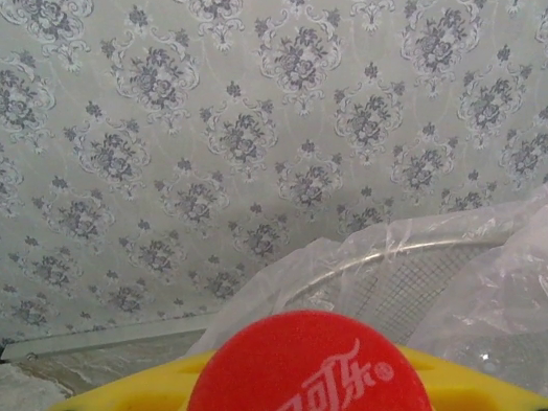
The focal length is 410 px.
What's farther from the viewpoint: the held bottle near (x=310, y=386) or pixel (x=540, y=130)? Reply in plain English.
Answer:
Between pixel (x=540, y=130) and the held bottle near (x=310, y=386), the one that lies farther from the camera is pixel (x=540, y=130).
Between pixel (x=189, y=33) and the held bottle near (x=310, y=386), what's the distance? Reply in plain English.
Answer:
The segment joining pixel (x=189, y=33) and the held bottle near (x=310, y=386) has a length of 30.8 centimetres.
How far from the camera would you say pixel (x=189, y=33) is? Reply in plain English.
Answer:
Pixel (x=189, y=33) appears at a camera distance of 31.3 centimetres.
